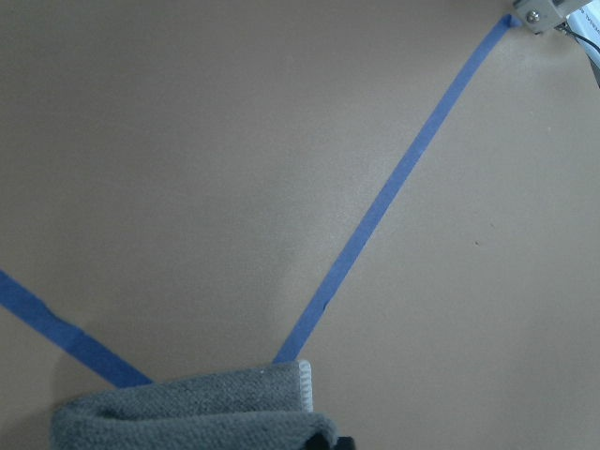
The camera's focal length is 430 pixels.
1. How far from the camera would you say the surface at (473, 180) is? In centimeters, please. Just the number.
29.9
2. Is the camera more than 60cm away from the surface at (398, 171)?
no
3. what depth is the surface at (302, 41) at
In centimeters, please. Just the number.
25.4
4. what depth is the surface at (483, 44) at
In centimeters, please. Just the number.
32.2
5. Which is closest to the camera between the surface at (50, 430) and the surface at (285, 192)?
surface at (50, 430)
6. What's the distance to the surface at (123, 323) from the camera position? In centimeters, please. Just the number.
19.2
